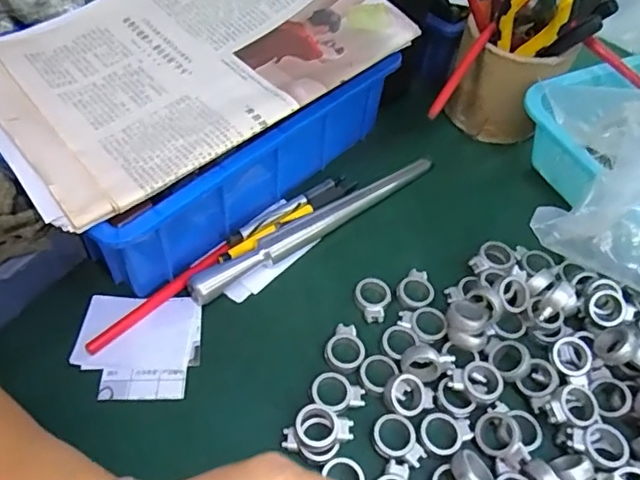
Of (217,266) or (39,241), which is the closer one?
(39,241)

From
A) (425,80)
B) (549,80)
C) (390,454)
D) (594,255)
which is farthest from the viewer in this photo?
(425,80)

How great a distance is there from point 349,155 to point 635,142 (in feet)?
0.733

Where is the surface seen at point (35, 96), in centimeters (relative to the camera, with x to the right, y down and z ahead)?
(-20.3, -10.3, 38.3)

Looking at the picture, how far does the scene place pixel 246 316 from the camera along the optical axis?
39.4 cm

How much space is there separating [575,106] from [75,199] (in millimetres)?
384

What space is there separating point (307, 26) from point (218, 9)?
0.076m

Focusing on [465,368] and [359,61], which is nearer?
[465,368]

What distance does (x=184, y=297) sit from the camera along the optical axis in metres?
0.395

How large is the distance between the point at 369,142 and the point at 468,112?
101mm

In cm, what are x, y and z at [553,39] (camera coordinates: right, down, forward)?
(18.4, -15.8, 43.2)

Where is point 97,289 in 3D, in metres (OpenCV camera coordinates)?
(-0.161, 0.036, 0.392)

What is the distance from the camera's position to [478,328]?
369 mm

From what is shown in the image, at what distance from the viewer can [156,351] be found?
0.368 meters

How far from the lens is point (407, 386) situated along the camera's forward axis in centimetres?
35.8

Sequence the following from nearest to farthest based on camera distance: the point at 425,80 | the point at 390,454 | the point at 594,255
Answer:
the point at 390,454 → the point at 594,255 → the point at 425,80

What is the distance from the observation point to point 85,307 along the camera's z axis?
1.257ft

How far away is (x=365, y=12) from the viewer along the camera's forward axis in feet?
1.349

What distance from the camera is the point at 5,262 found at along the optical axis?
0.336 meters

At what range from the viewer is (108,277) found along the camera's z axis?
0.398 meters

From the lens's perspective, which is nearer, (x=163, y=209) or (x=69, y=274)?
(x=163, y=209)

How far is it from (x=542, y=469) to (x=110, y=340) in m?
0.282

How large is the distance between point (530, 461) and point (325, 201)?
0.784ft
